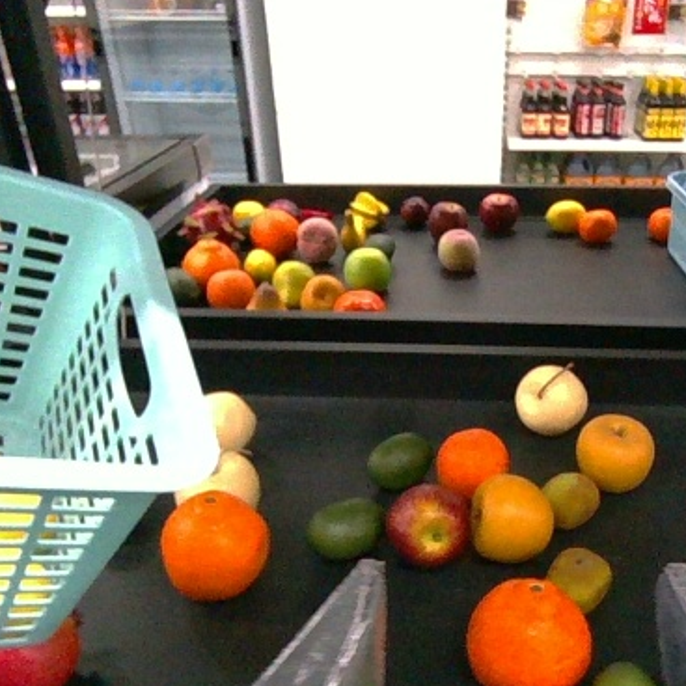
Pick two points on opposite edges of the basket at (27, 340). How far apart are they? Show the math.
Physical size ≈ 29.5 cm
Edges: (39, 178), (39, 640)
Size in the image = 640 - 178 = 462 px
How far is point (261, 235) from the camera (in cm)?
141.8
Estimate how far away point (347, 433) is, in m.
0.925
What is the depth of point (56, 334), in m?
0.545
